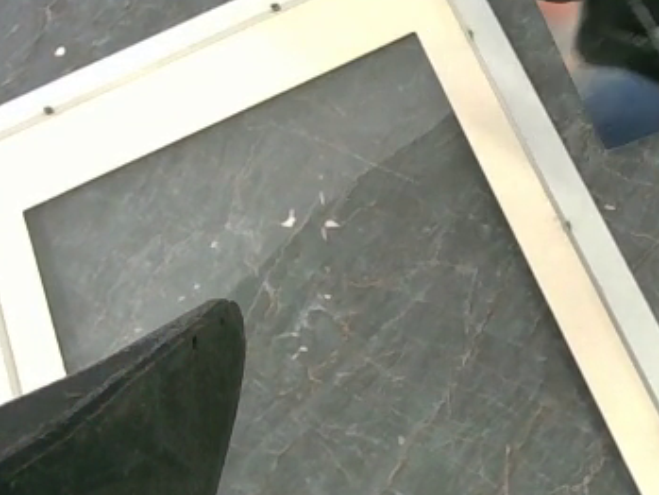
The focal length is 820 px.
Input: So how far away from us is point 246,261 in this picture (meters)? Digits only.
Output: 0.486
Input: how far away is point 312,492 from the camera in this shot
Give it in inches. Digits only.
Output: 17.3
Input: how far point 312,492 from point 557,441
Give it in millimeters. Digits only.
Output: 131
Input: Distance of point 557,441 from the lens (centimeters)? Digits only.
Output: 41.0
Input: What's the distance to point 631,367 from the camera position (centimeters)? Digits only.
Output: 39.8
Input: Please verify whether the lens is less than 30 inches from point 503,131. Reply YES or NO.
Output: YES
